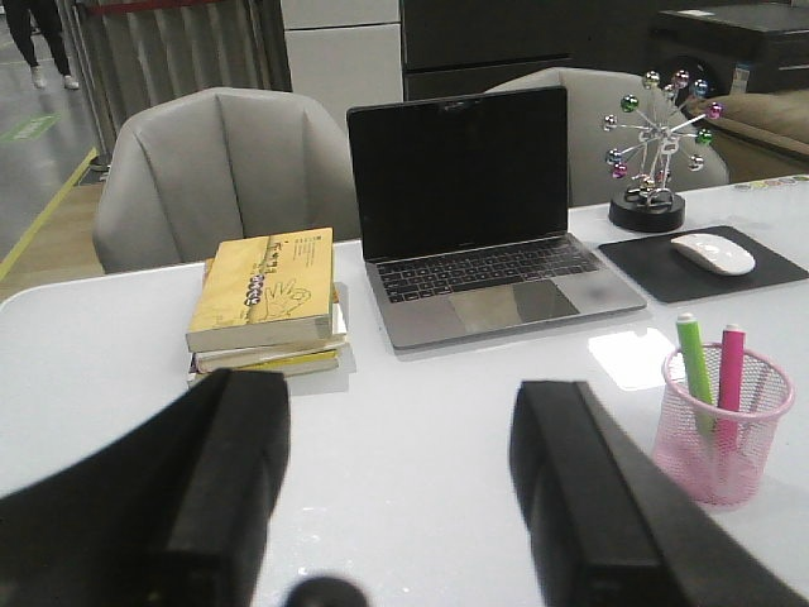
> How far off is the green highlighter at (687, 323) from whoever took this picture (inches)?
19.1 inches.
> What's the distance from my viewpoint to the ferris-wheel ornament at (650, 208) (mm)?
About 905 millimeters from the camera.
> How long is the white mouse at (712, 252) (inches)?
It measures roughly 4.0 inches.
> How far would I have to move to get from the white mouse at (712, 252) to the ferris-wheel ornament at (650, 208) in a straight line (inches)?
About 5.3 inches.
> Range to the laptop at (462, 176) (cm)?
Depth: 84.0 centimeters.
